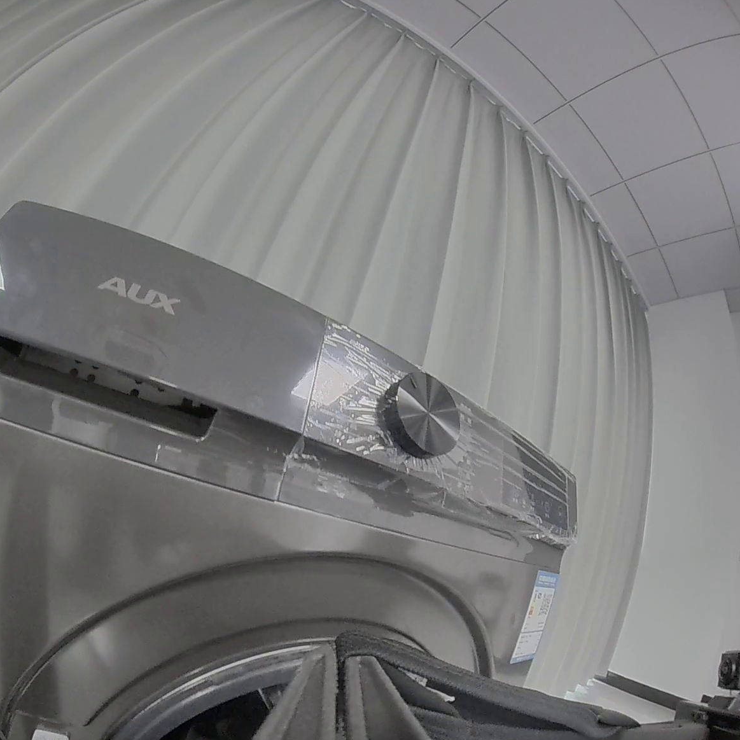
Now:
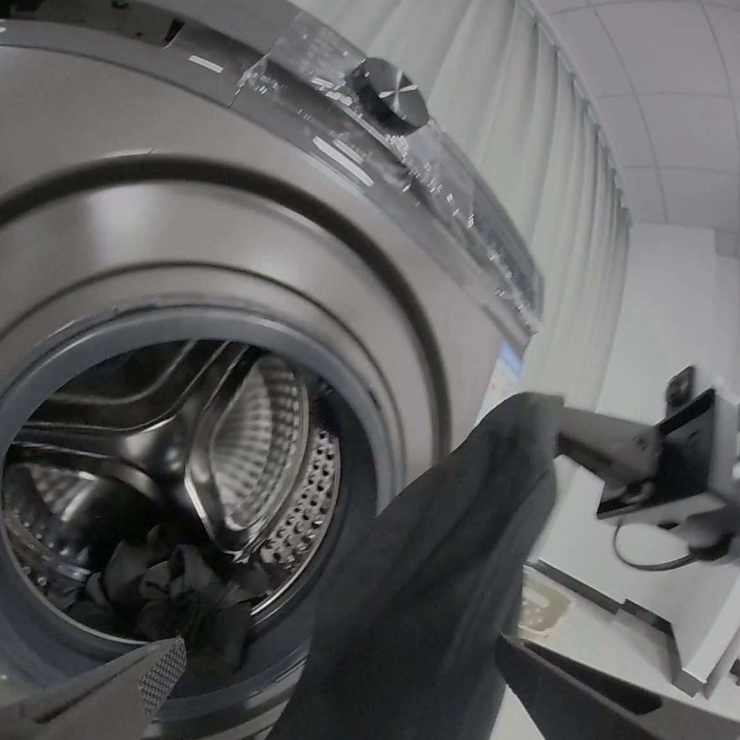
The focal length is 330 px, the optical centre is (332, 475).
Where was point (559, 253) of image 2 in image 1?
[585, 376]
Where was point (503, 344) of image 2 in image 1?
[538, 572]
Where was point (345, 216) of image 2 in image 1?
[391, 557]
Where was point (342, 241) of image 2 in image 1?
[389, 571]
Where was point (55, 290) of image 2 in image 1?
[161, 664]
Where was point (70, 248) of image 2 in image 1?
[168, 635]
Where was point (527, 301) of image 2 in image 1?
[559, 527]
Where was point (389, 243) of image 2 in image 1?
[430, 560]
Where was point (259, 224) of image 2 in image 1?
[319, 584]
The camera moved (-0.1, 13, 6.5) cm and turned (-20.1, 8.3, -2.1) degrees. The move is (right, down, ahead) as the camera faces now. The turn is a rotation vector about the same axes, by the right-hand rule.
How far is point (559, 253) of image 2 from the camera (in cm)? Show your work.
Same point in image 1: (585, 376)
Lens distortion: too large to triangulate
Depth ≈ 103.6 cm
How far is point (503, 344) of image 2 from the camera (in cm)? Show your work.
Same point in image 1: (538, 572)
Lens distortion: too large to triangulate
Depth ≈ 30.3 cm
